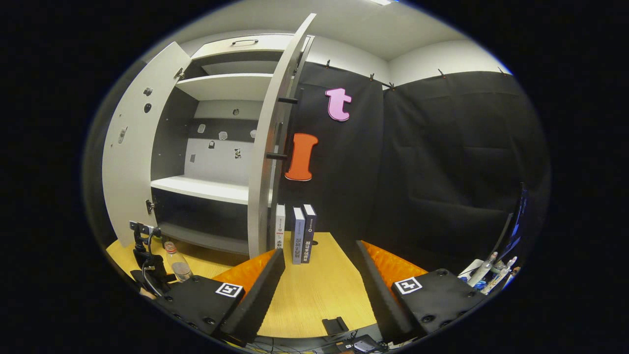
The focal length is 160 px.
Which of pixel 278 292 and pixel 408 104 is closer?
pixel 278 292

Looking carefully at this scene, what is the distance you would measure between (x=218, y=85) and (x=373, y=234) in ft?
4.369

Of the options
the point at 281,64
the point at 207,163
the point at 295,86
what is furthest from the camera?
the point at 207,163

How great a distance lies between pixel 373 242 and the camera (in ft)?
3.284

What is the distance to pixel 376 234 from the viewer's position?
3.261 feet

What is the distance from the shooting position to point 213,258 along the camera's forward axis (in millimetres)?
510

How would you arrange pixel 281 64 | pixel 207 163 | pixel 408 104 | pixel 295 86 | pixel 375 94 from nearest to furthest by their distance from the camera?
1. pixel 281 64
2. pixel 295 86
3. pixel 207 163
4. pixel 408 104
5. pixel 375 94

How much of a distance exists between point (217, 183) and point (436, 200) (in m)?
1.121

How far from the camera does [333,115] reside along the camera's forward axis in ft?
3.106

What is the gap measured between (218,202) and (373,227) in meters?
1.008

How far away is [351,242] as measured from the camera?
1065mm

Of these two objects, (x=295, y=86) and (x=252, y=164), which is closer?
(x=252, y=164)

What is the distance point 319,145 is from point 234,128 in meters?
0.516

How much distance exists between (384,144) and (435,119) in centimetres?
44.5

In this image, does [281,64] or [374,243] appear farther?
[374,243]

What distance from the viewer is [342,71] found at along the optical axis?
36.45 inches

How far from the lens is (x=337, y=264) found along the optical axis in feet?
2.130

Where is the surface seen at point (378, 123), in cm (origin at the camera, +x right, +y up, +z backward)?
(45.9, 46.8, -100.1)

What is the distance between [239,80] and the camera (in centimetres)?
40.8

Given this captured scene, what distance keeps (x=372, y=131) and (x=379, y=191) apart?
0.478 metres

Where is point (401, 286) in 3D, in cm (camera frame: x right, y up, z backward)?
(4.8, -6.6, -5.7)

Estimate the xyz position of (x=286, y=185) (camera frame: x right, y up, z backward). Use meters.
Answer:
(-0.169, -0.030, -0.919)

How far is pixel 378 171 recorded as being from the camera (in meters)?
1.041
